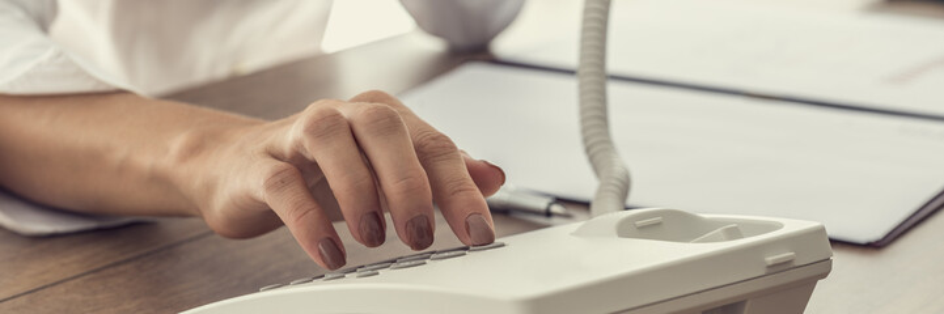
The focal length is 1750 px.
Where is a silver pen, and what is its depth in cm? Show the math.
Location: (525, 202)
Edge pixels: (487, 198), (570, 213)
Apparent size = √((570 - 487)² + (213 - 198)²) = 84 px
Real size ≈ 5.0 cm
Distance from the camera = focal length · real size / apparent size = 1750 · 5.0 / 84 = 104.2 cm
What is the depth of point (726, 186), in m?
1.066
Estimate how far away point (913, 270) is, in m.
0.934
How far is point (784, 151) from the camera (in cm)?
112.8
